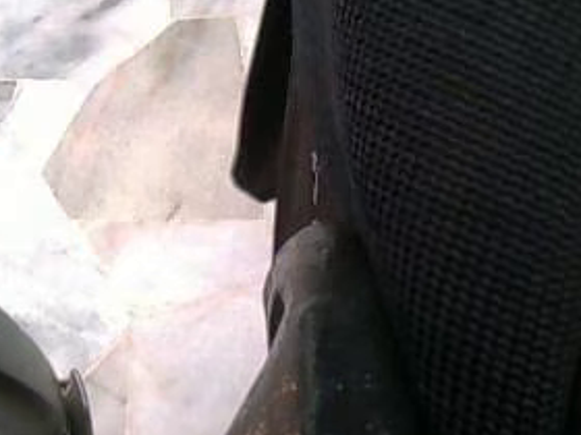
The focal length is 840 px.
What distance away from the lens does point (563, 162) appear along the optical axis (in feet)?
0.20

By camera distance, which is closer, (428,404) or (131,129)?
(428,404)

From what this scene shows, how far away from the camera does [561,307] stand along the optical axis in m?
0.06

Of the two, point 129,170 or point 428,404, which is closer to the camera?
point 428,404

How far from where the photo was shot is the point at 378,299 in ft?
0.22

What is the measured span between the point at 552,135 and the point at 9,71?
1.09 m

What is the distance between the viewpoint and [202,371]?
2.636 feet

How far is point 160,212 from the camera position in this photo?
0.92m

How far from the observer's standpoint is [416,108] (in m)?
0.06

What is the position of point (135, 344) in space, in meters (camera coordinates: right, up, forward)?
(-0.150, -0.126, 0.828)

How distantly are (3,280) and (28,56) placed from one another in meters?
0.33

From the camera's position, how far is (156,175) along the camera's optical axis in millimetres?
961

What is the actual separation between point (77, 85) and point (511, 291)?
3.422ft

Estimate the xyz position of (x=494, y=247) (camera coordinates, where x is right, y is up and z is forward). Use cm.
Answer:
(1.5, -0.2, 6.1)

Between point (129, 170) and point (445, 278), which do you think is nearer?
point (445, 278)

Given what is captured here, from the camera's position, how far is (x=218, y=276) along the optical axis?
86.9 cm

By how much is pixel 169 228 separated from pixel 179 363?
16.1 cm

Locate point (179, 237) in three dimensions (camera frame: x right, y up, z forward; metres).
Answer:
(-0.115, -0.023, 0.902)

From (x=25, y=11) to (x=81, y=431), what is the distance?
0.81m

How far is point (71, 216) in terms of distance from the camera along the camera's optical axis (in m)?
0.93
